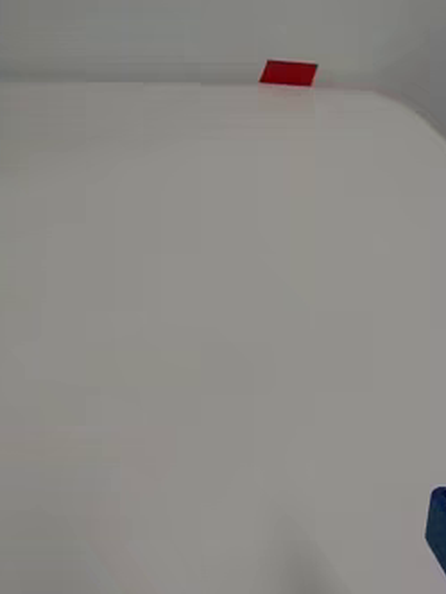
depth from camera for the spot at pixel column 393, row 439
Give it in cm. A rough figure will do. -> 28cm
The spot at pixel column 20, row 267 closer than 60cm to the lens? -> Yes
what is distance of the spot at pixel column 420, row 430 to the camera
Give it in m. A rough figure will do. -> 0.29m
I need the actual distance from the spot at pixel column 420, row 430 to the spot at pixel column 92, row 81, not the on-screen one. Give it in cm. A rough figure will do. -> 36cm
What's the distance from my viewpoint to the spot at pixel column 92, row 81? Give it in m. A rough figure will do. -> 0.51m
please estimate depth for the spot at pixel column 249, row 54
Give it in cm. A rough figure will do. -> 54cm
